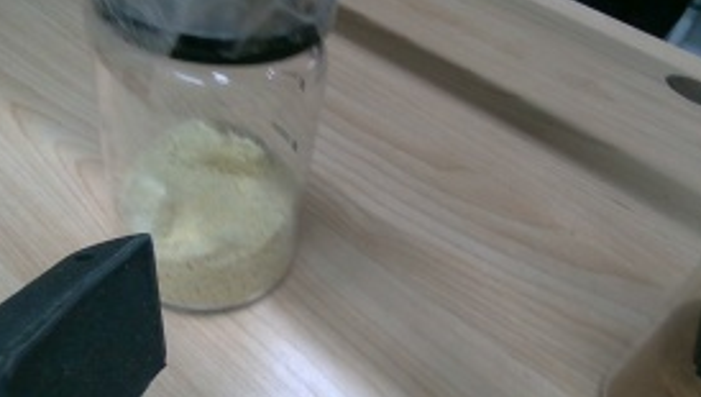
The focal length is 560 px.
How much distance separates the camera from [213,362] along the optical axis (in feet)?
0.54

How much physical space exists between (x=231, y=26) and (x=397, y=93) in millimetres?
202

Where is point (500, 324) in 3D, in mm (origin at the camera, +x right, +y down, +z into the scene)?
(54, 45, 195)

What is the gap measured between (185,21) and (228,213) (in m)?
0.06

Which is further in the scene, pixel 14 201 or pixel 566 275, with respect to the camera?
pixel 566 275

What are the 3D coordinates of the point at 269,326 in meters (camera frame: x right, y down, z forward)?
(-0.025, 0.041, 0.176)

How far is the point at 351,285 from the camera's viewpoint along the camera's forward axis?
0.20 m

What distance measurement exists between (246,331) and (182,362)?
2.1cm

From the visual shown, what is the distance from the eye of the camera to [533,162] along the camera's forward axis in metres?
0.28

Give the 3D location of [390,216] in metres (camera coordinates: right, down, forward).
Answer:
(0.017, 0.007, 0.229)

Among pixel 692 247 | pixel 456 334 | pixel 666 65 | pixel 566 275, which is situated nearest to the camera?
pixel 456 334

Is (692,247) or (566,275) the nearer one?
(566,275)

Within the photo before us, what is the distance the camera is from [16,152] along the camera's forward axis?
21.5 cm

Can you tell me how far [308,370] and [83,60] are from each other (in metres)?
0.19

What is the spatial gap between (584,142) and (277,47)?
0.788ft

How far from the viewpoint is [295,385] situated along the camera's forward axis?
0.16 metres

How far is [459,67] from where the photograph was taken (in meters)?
0.35

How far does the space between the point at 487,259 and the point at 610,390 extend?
6.6cm

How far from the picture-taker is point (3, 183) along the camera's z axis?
20.2 centimetres

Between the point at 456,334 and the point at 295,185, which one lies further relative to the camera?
the point at 456,334

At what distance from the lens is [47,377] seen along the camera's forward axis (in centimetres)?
6.1

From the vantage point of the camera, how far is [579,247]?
23.8cm

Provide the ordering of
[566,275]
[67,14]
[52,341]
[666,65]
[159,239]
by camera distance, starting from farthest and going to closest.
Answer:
1. [666,65]
2. [67,14]
3. [566,275]
4. [159,239]
5. [52,341]
